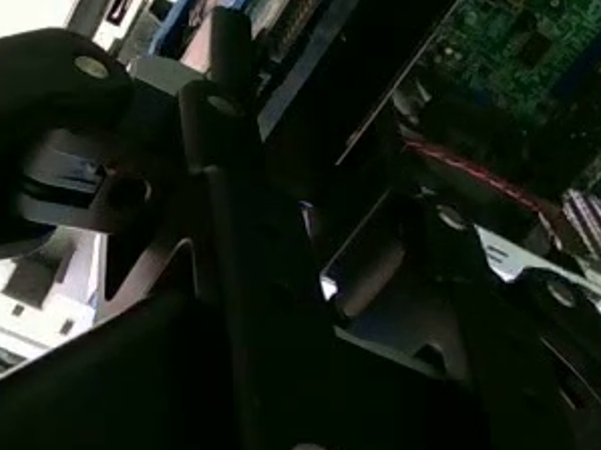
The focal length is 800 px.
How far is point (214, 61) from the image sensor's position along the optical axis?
0.129m

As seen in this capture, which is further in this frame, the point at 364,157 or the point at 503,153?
the point at 503,153

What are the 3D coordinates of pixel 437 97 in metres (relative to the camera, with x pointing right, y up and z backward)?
(0.069, 0.065, -0.409)

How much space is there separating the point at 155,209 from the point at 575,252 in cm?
33.8

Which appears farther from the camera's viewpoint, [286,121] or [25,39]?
[286,121]

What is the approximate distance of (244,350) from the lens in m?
0.076

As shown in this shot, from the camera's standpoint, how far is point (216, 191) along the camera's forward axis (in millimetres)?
93

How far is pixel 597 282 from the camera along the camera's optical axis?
382mm

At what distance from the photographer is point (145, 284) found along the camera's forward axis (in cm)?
10.2

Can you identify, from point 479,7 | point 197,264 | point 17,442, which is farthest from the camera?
point 479,7

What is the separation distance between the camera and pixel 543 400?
9.2 centimetres

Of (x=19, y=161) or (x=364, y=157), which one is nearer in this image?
(x=19, y=161)

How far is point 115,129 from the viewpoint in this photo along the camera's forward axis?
0.104m

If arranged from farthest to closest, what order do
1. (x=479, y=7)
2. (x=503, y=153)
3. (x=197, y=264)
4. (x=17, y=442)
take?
(x=479, y=7) > (x=503, y=153) > (x=197, y=264) > (x=17, y=442)

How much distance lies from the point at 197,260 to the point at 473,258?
46mm

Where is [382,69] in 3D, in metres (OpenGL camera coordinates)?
(0.014, 0.026, -0.133)

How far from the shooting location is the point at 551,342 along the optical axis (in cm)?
11.7

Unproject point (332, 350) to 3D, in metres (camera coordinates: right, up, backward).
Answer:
(0.003, -0.012, -0.082)

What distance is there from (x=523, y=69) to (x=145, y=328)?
0.441m

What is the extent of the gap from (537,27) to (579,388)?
1.289 feet

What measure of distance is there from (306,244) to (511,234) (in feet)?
0.944

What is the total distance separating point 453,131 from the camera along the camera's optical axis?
38.3cm

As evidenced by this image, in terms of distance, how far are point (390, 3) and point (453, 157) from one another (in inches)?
8.99
